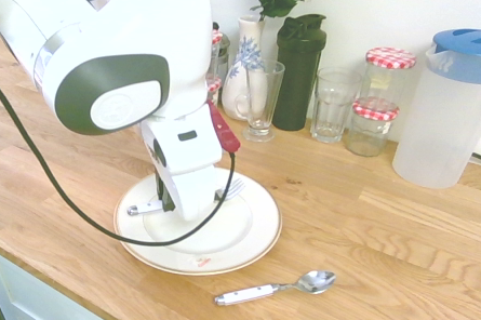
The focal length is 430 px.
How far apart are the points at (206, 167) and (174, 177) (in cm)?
3.9
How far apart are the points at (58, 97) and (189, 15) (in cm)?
13.4
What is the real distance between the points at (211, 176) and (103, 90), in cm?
16.8
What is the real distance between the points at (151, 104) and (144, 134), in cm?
8.4
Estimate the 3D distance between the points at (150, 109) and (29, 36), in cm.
12.7
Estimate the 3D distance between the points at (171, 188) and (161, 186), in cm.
8.6
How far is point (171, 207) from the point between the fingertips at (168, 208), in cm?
1.6
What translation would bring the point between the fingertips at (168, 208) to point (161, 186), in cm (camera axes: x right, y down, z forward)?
-0.7, -3.1, -5.1
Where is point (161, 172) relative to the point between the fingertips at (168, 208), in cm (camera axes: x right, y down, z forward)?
-0.3, -4.7, -10.8
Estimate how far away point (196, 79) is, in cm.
43.2
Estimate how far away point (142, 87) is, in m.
0.376
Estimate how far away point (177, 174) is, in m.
0.467
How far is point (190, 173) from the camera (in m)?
0.470
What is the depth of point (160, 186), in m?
0.607
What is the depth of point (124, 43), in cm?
36.3
